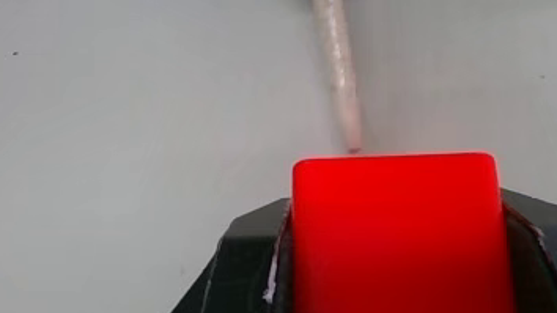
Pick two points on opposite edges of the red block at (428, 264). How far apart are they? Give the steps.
Actual size ≈ 2.8 cm
Endpoints: (295, 269), (508, 261)
Size in the image = √((508 − 295)² + (269 − 261)²) = 213 px
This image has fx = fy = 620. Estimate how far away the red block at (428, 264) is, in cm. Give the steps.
Distance from the camera = focal length × actual size ÷ size in the image = 620 × 2.8 ÷ 213 = 8.2 cm
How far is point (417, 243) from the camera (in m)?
0.081
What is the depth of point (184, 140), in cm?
10.9
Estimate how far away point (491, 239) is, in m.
0.081
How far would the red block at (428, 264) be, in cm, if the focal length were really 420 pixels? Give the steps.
Distance from the camera = focal length × actual size ÷ size in the image = 420 × 2.8 ÷ 213 = 5.5 cm
